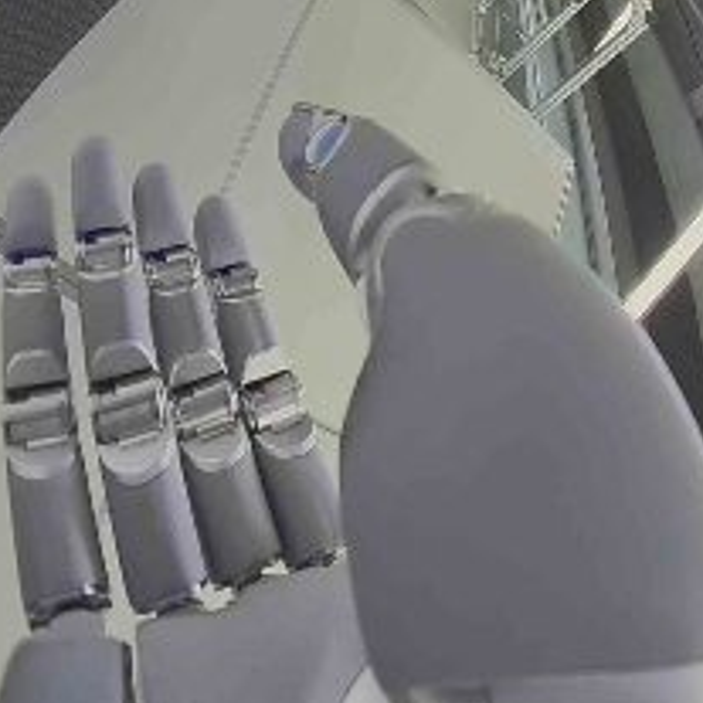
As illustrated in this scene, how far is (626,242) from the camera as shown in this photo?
1990 millimetres

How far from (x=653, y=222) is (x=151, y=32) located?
2200 mm

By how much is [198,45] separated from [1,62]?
0.840m

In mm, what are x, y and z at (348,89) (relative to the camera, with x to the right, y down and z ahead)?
(-11, -508, 1040)

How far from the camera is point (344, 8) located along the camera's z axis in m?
0.981

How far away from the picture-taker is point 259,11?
94.1 cm

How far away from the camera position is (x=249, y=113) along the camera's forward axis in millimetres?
1009

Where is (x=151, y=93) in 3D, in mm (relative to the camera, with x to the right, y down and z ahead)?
(-464, -460, 918)

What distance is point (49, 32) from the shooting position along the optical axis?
0.846ft

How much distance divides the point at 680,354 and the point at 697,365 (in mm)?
85

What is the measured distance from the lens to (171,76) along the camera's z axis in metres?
0.930

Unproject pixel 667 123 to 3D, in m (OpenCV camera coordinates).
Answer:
(1.665, -0.925, 1.925)

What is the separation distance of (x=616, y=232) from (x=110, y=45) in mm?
2210

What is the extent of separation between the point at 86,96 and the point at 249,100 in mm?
385

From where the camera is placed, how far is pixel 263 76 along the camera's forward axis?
3.250 feet

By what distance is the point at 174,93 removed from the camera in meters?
0.944

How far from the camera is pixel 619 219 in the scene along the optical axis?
2.027m
